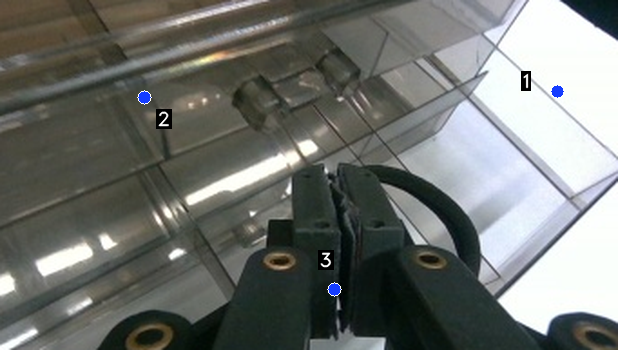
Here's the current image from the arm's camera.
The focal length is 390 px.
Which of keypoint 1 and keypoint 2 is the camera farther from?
Keypoint 1
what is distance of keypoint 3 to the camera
Approx. 3.2 inches
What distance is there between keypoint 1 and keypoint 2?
Approx. 11.1 inches
